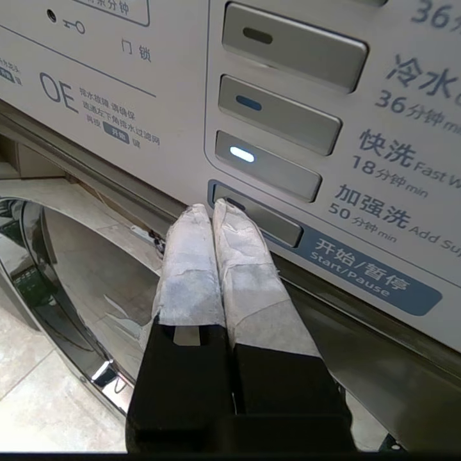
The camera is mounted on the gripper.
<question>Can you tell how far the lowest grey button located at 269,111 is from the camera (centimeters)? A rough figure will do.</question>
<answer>Around 11 cm</answer>
